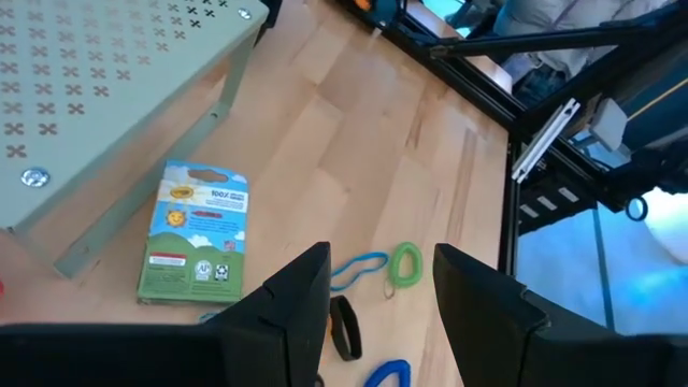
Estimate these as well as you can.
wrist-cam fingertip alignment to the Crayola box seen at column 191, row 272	Left by 13 cm and down by 9 cm.
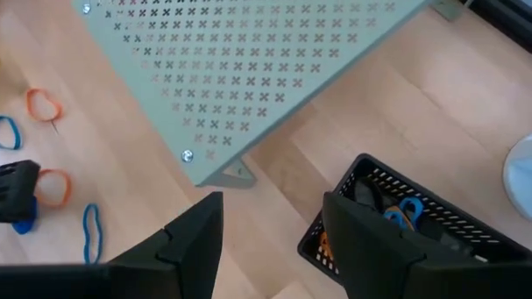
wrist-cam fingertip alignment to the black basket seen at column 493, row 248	Right by 20 cm and down by 11 cm.
